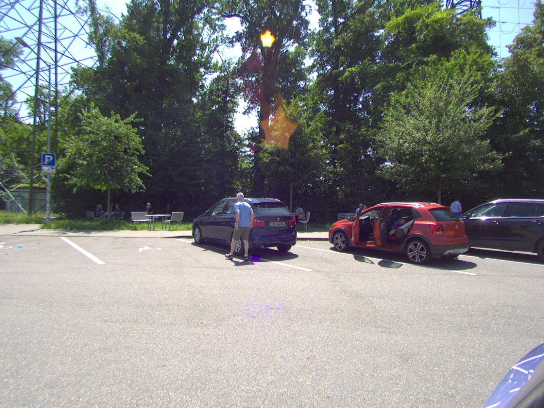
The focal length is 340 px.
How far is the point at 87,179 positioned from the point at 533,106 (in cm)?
2641

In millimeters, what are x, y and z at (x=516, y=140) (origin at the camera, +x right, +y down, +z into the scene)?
(15212, -3818, 21892)

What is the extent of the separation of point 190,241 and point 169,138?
1615cm

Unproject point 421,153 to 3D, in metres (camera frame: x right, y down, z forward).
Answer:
(8.09, -2.67, 18.83)

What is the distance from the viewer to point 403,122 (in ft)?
61.2

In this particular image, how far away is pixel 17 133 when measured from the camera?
5223 cm

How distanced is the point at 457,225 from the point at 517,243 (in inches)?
92.0

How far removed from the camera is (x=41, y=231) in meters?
14.8

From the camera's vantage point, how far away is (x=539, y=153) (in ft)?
64.3

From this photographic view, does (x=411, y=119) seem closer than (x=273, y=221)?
No

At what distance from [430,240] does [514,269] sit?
5.70ft

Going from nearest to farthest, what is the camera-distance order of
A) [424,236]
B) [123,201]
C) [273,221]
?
[424,236] → [273,221] → [123,201]

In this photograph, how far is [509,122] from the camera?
72.8 ft

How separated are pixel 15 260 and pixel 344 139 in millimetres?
22305

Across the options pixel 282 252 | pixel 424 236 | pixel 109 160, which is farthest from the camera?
pixel 109 160

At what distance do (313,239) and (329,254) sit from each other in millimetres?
3432

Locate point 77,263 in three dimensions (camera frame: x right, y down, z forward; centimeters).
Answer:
(-447, 132, 754)

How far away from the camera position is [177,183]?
87.7ft

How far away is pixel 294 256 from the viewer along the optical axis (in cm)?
917

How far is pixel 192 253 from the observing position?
928 centimetres

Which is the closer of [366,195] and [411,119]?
[411,119]

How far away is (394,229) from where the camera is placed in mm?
9316

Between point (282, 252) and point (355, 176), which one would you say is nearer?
point (282, 252)
